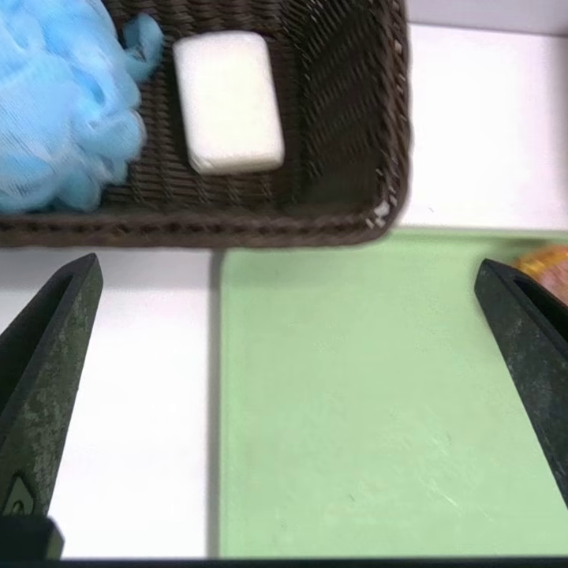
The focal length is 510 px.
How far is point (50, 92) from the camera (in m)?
0.230
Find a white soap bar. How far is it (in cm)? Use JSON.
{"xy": [222, 60], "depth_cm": 31.8}
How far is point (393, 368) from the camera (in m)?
0.352
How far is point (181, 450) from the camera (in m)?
0.330
